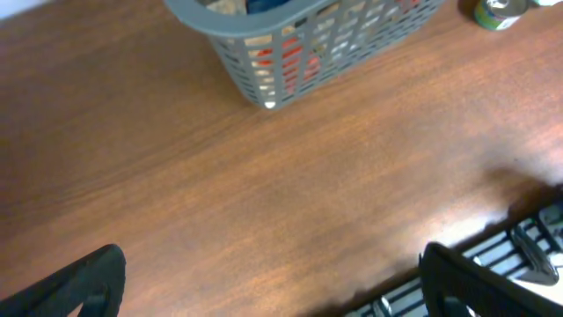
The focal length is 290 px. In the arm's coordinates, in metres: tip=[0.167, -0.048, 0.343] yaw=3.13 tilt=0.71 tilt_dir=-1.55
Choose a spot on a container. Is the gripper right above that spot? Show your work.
Container: at (286, 47)
Where the gripper would land: (287, 239)
Gap right in the image ≈ -0.001 m
Gap up in the image ≈ 0.192 m
Image right, in the arm's axes = (cos(yaw), sin(yaw)) = (cos(3.13), sin(3.13)) = (-1.000, 0.012)
Image up, in the arm's axes = (-sin(yaw), cos(yaw)) = (-0.012, -1.000)
Move = gap right × image right + gap up × image up = -0.001 × (-1.000, 0.012) + 0.192 × (-0.012, -1.000) = (-0.001, -0.192) m
New position = tip + move = (0.167, -0.048) + (-0.001, -0.192) = (0.166, -0.240) m
Length of the move = √((-0.001)² + (-0.192)²) = 0.192 m
Lined up (within 0.02 m)? 0.192 ≥ 0.02, so no
